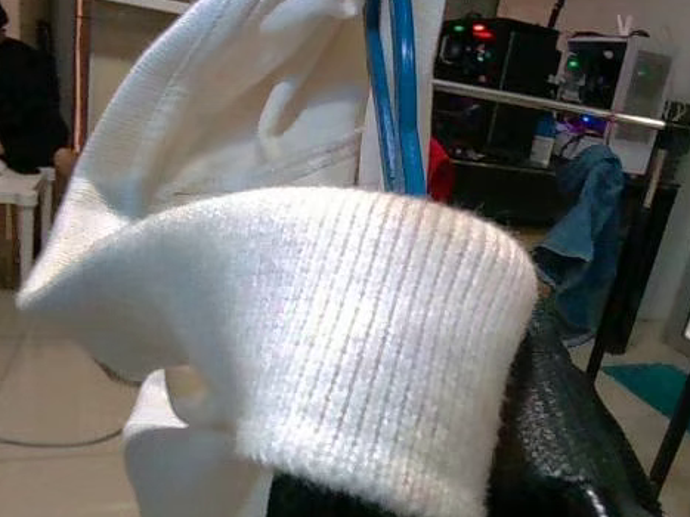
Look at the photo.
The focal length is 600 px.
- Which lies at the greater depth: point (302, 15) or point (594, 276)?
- Point (594, 276).
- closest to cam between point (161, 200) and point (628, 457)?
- Point (628, 457).
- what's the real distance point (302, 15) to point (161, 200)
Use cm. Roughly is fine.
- About 6 centimeters.
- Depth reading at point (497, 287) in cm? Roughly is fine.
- About 6 centimeters.
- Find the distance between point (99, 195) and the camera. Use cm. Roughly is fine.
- About 15 centimeters.
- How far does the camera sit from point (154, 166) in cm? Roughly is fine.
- About 16 centimeters.
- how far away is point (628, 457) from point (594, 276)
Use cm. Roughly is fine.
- About 103 centimeters.
